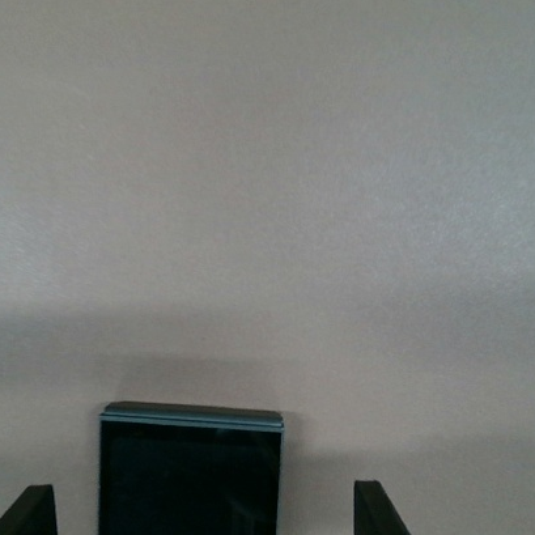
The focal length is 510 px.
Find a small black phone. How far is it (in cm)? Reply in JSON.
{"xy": [187, 472], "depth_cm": 19.0}
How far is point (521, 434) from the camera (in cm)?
20.3
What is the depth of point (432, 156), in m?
0.200
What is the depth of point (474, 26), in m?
0.196
